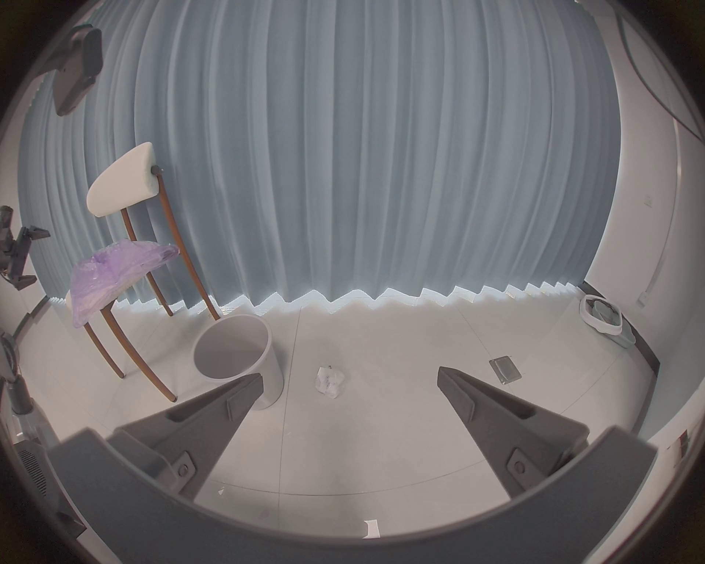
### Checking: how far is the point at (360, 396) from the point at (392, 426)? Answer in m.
0.133 meters

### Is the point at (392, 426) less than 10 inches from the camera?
no

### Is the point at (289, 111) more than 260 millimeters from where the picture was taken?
yes

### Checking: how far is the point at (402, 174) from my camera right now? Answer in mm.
627 millimeters

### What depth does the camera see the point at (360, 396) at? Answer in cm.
53.9 centimeters

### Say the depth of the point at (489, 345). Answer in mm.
654 millimeters

